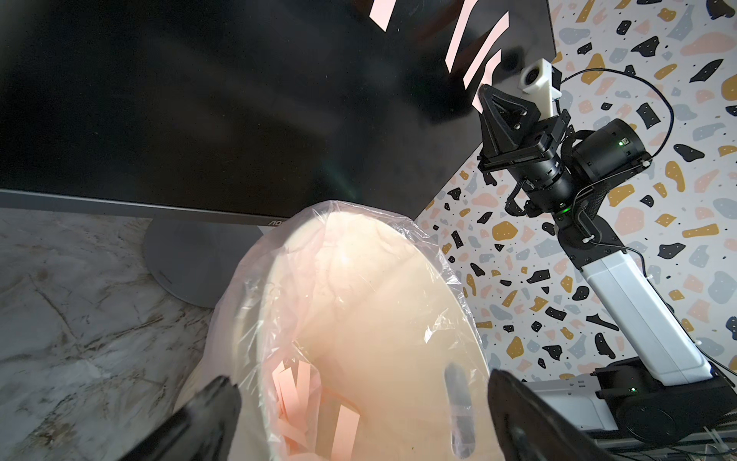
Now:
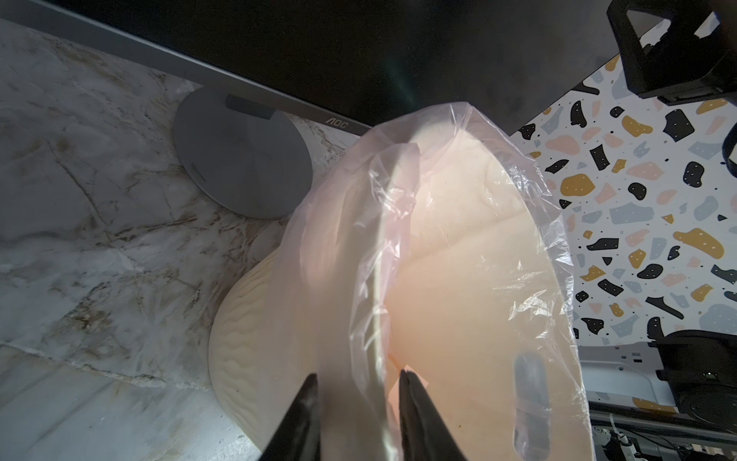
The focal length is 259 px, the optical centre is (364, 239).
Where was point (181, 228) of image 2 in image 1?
[148, 329]
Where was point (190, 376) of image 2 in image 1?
out of view
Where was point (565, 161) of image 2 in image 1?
[490, 213]
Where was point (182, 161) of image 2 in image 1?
[150, 270]
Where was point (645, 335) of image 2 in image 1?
[596, 352]
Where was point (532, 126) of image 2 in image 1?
[458, 189]
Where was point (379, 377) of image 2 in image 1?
moved
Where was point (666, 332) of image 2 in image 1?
[610, 346]
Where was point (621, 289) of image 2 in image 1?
[564, 313]
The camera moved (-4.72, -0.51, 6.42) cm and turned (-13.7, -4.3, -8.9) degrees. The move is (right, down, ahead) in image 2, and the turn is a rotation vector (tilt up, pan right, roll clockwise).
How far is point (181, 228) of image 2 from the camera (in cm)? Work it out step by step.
In image 1: (148, 329)
Lens distortion: small
Without the rotation = (148, 329) rotated by (13.7, 4.3, 8.9) degrees = (180, 232)
Shift in y = 232 - 228 = 4 px, too small to triangulate
Depth by eye ≈ 30.4 cm
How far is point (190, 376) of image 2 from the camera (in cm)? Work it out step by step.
In image 1: out of view, so can't triangulate
Depth by eye ≈ 27.6 cm
